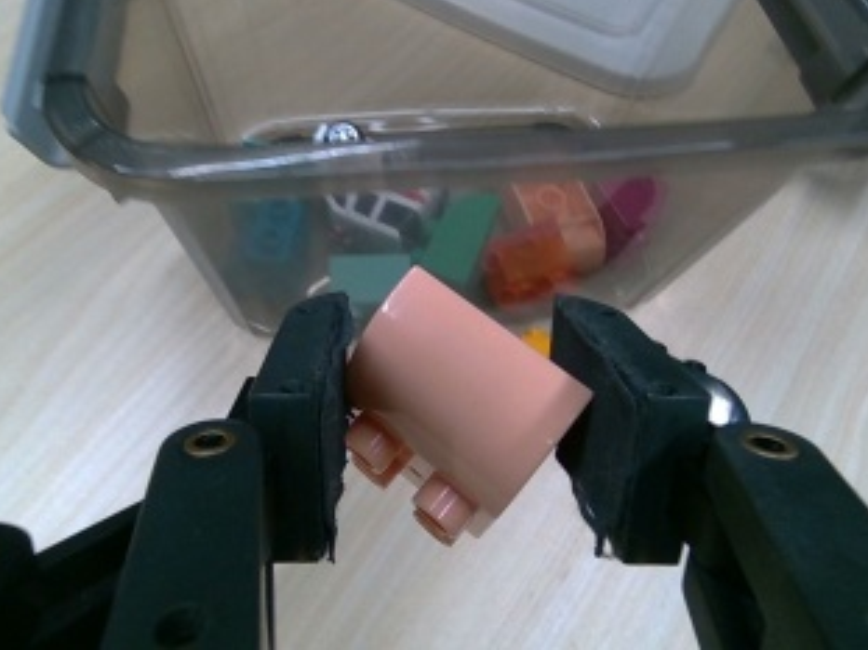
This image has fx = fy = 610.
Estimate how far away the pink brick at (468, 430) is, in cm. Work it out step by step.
True span ~ 3.2 cm
Opposite edges: (357, 347), (529, 476)
Span in the image = sqrt((529 - 357)**2 + (476 - 347)**2) = 215 px
Depth = focal length * true span / span in the image = 610 * 3.2 / 215 = 9.1 cm
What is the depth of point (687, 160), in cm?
14.9
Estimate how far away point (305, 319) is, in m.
0.10
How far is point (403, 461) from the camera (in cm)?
10.0
